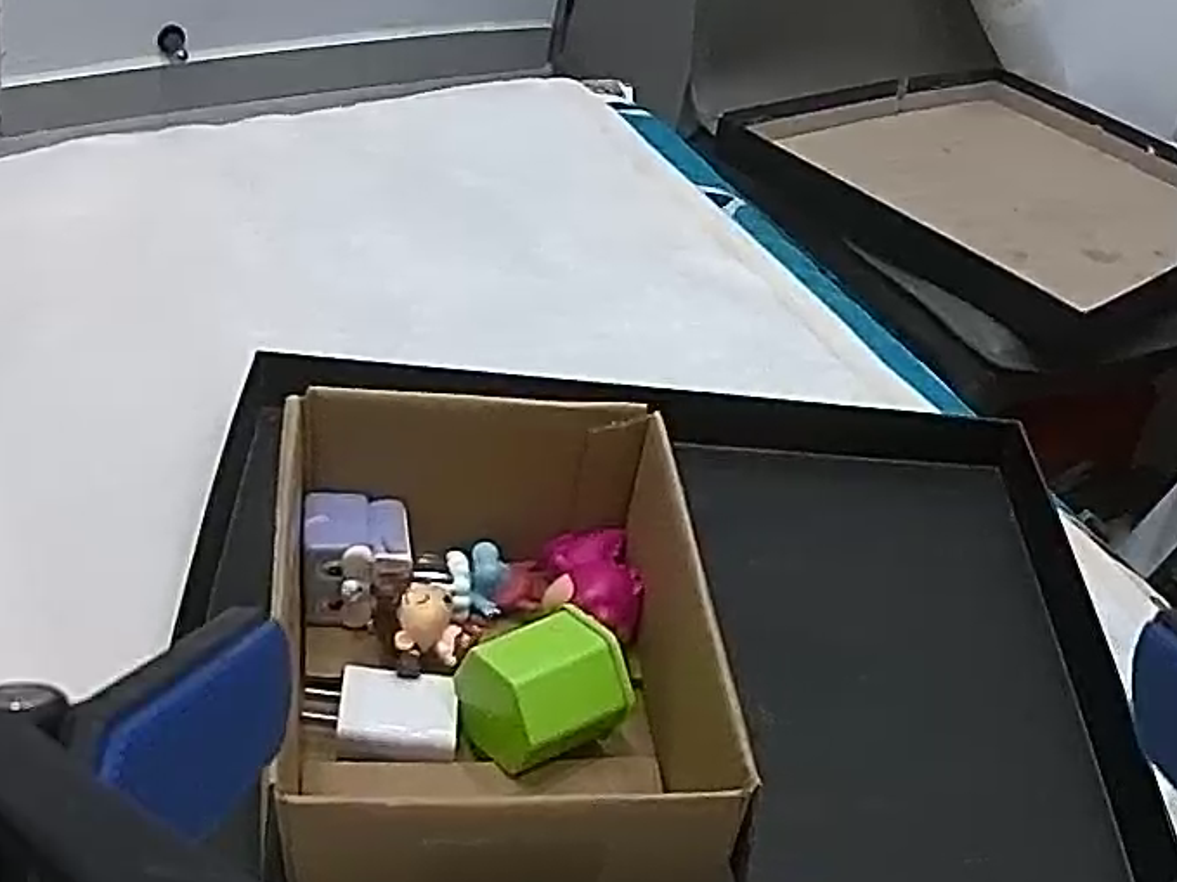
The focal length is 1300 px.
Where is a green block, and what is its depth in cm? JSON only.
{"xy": [545, 688], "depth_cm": 44.7}
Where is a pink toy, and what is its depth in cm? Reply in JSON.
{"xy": [597, 572], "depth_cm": 51.3}
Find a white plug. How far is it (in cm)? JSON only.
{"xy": [397, 714], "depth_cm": 45.7}
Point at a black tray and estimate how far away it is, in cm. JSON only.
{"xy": [905, 650], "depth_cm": 57.5}
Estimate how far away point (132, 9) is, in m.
1.62
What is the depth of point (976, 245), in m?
0.94
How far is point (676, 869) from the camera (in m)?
0.39
